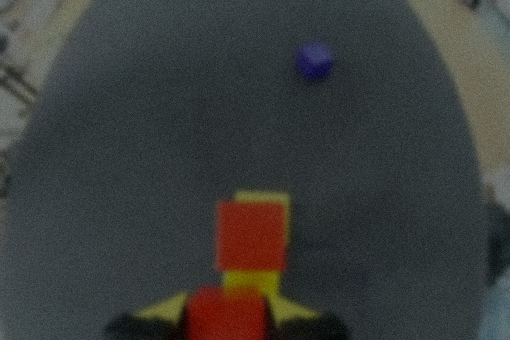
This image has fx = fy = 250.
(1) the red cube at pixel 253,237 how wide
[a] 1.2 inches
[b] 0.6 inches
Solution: a
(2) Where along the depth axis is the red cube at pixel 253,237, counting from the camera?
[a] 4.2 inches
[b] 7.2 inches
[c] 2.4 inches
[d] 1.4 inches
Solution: a
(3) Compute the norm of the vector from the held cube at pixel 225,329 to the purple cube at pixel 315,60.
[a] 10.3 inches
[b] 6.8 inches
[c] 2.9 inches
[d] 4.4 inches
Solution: a
